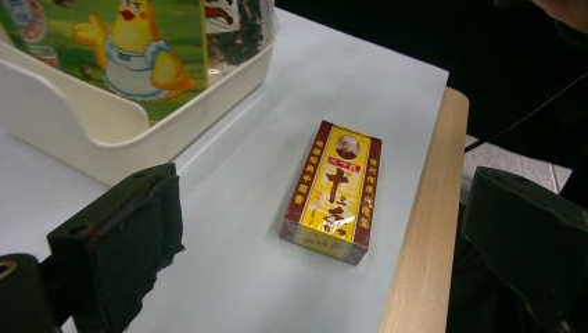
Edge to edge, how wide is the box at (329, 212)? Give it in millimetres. approximately 58 mm
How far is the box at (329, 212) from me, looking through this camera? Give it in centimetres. approximately 20.7 cm
